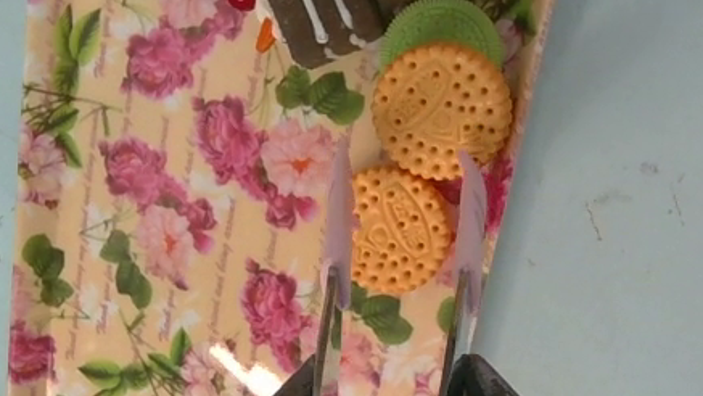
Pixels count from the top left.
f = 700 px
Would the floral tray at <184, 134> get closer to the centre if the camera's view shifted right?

No

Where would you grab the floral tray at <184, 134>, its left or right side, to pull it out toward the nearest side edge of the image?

Left

